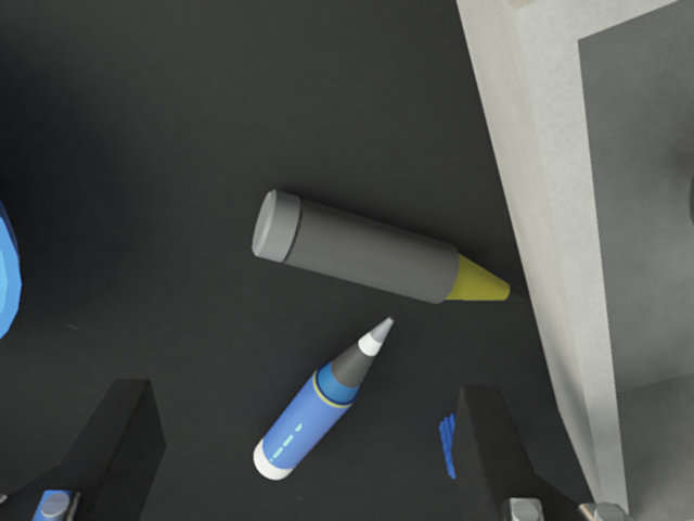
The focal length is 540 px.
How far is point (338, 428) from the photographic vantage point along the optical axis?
0.233 m

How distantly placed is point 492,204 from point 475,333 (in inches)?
2.28

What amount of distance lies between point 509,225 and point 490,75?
0.215 feet

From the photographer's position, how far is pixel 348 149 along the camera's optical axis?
5.55 inches

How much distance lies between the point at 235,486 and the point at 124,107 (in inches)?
7.82

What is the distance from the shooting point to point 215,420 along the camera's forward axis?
8.80 inches

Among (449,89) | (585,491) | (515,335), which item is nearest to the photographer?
(449,89)

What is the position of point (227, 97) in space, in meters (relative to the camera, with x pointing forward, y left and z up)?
(0.129, 0.029, 0.039)

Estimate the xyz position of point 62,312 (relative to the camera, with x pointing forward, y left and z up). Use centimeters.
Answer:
(17.5, 9.2, -1.7)

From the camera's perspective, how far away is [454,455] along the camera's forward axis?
0.134 metres

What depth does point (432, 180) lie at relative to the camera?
149 millimetres

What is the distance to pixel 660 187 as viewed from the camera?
0.152 metres

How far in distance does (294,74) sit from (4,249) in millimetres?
77

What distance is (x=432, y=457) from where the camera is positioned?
25.6 cm

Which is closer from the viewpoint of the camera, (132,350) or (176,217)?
(176,217)

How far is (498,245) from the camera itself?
16.7 centimetres

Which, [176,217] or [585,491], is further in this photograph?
[585,491]
